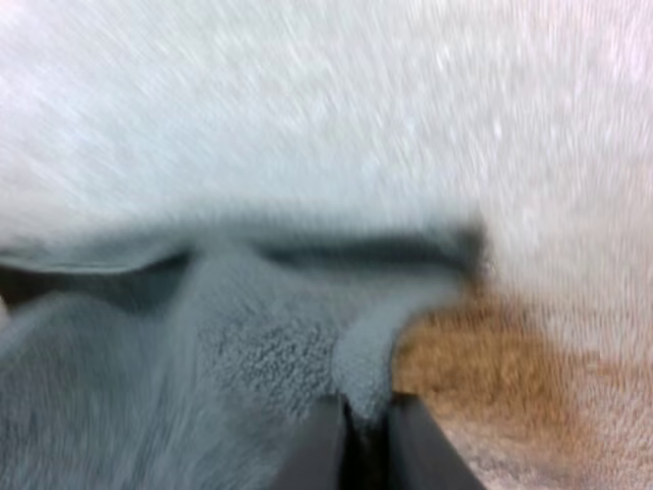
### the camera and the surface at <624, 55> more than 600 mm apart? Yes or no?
no

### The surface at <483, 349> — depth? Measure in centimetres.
30.6 cm from the camera.

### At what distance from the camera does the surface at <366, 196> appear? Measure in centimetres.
33.0 cm or so.

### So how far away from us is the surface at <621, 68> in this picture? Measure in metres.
Its depth is about 0.306 m.

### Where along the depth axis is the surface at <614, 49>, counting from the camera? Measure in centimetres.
Depth: 30.8 cm.

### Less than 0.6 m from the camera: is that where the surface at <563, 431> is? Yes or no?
yes

